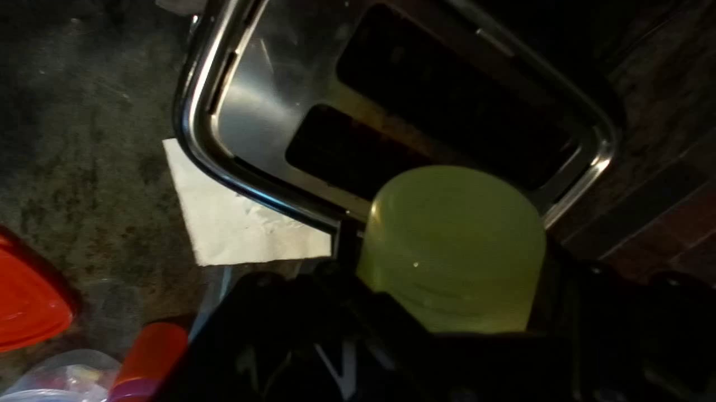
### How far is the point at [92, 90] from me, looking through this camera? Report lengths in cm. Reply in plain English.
Relative to the camera, the point at [92, 90] sits at a depth of 34.6 cm.

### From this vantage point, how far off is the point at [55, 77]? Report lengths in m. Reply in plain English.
The point at [55, 77] is at a depth of 0.336 m.

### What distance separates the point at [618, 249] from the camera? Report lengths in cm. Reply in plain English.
The range from the camera to the point at [618, 249] is 47.5 cm.

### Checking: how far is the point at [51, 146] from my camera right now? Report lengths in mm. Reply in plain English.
The point at [51, 146] is at a depth of 366 mm.

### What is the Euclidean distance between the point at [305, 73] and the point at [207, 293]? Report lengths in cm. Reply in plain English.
A string stretched from the point at [305, 73] to the point at [207, 293] would measure 39.3 cm.

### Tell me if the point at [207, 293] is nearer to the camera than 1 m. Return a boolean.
true

